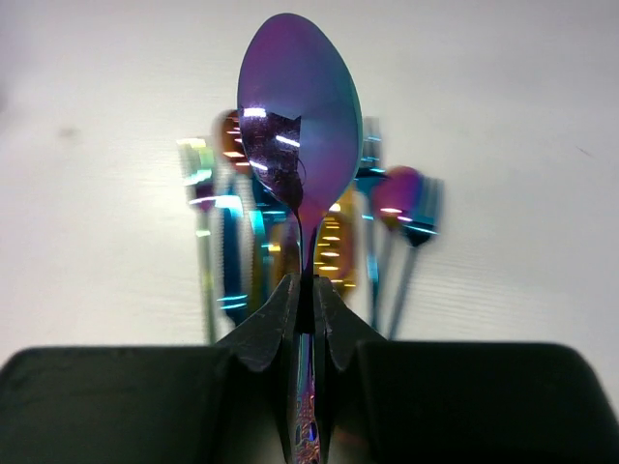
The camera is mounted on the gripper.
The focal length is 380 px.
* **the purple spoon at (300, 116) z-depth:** 13.6 centimeters
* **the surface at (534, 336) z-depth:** 27.3 centimeters
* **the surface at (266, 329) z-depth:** 9.0 centimeters
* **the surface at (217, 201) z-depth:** 32.8 centimeters
